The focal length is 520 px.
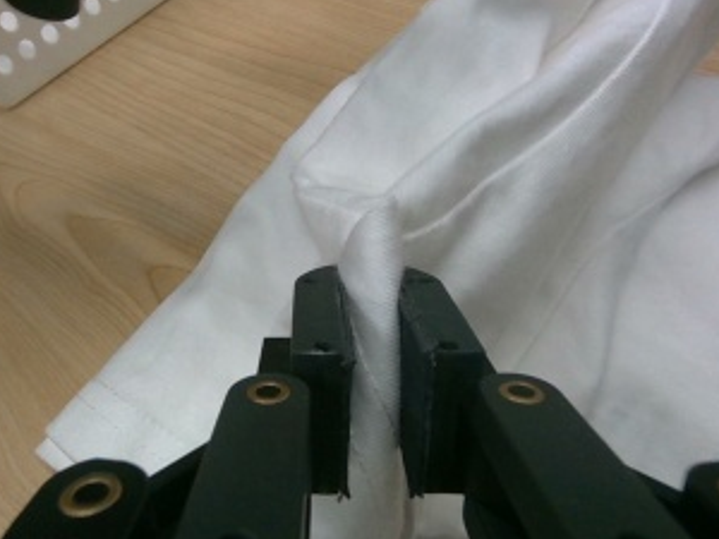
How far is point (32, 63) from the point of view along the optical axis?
26.9 cm

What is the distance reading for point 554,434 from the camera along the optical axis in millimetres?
64

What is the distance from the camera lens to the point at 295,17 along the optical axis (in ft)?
0.937

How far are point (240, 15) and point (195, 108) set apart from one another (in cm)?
8.2

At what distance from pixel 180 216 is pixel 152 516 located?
0.550 feet

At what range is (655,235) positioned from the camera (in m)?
0.176

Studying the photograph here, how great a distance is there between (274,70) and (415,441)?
22.4 centimetres

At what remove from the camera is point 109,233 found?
0.208m

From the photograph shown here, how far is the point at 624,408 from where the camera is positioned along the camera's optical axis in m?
0.145

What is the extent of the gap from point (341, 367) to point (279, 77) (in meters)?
0.211

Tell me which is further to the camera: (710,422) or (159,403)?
(159,403)

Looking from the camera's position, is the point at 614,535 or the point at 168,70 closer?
the point at 614,535

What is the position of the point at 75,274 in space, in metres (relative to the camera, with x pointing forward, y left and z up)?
(0.198, 0.113, -0.002)

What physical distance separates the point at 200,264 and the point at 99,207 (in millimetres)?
66

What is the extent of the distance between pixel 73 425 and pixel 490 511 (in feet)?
0.468

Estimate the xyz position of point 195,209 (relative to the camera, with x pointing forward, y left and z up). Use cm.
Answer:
(21.0, 6.8, 2.5)

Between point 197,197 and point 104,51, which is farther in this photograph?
point 104,51

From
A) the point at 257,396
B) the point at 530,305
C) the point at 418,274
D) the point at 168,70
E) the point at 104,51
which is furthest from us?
the point at 104,51

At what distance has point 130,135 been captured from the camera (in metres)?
0.244

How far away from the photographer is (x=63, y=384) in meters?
0.169

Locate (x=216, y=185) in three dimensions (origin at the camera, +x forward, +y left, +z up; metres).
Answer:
(0.216, 0.061, 0.035)

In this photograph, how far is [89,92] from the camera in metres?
0.272

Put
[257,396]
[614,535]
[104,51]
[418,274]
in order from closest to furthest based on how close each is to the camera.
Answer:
[614,535] < [257,396] < [418,274] < [104,51]
